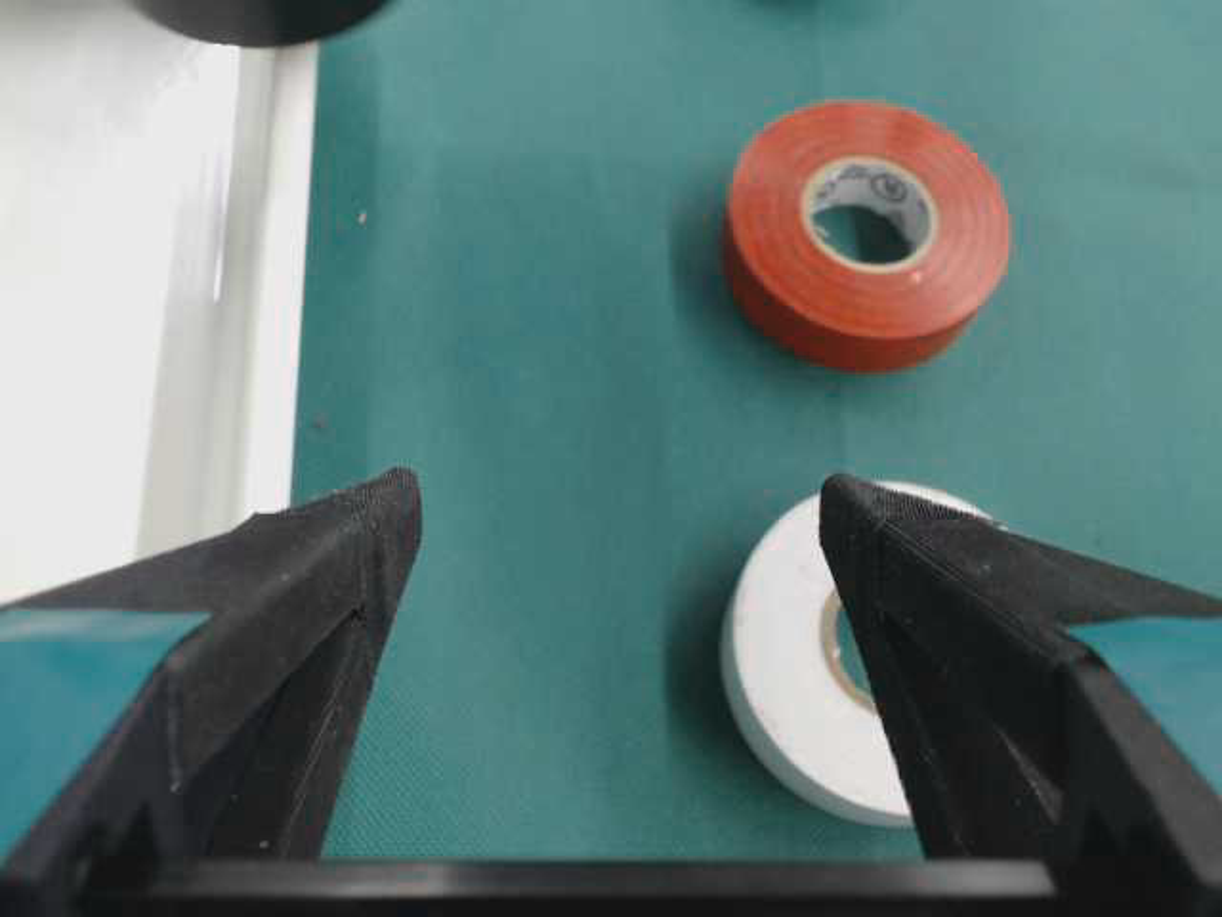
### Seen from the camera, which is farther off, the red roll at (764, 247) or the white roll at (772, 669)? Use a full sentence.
Measured from the camera, the farther of the red roll at (764, 247) and the white roll at (772, 669) is the red roll.

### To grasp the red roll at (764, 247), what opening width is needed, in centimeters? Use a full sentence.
Edge to edge, the red roll at (764, 247) spans 7.4 cm.

